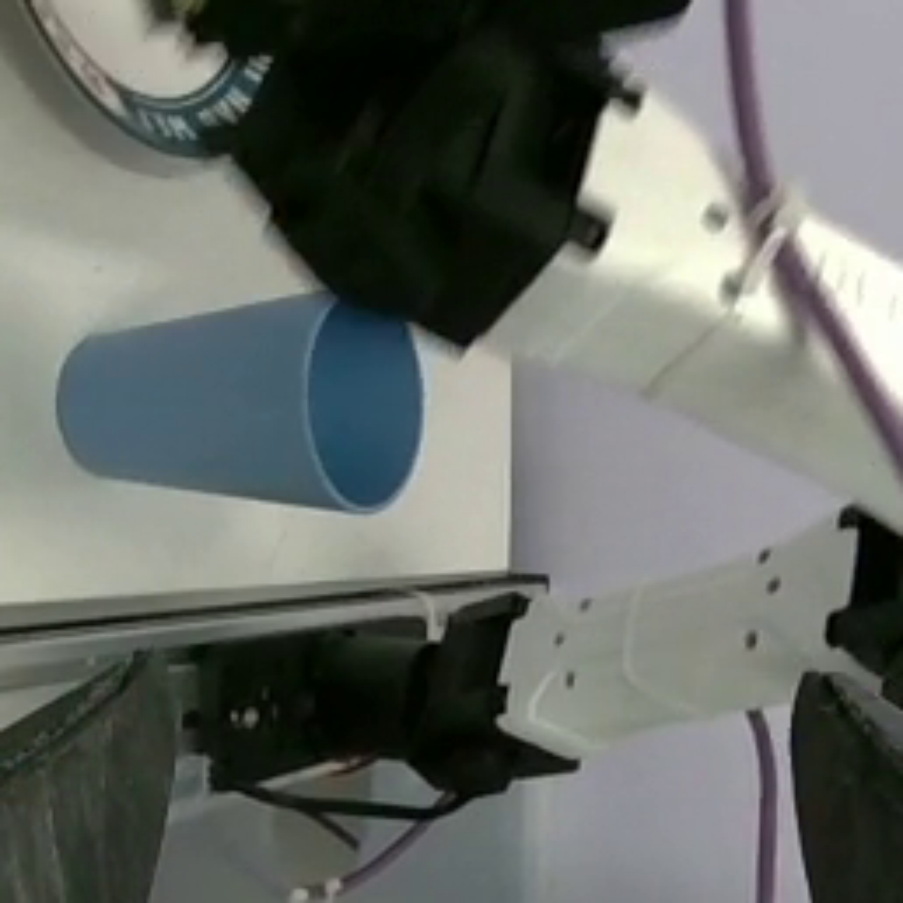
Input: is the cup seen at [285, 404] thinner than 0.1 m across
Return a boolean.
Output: true
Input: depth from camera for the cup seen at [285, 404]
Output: 48.7 cm
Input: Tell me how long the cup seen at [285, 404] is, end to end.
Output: 14.4 cm
